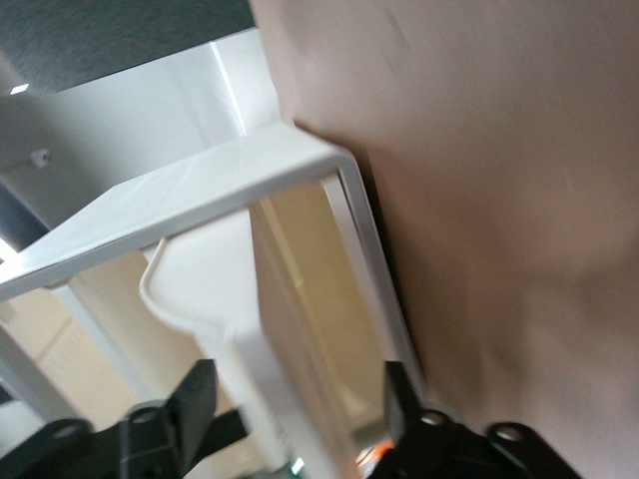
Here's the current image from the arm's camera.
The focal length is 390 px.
does the spot at pixel (356, 90) sit further than 10 centimetres away from the lens
Answer: yes
what depth is the spot at pixel (411, 436) at
In cm, please. Roughly is fine.
Answer: about 10 centimetres
How far back from the lens is the spot at pixel (435, 351) (cm)? Roughly is fine.
Answer: about 28 centimetres
what depth is the spot at pixel (388, 114) at
In cm, please. Roughly is fine.
Answer: about 20 centimetres
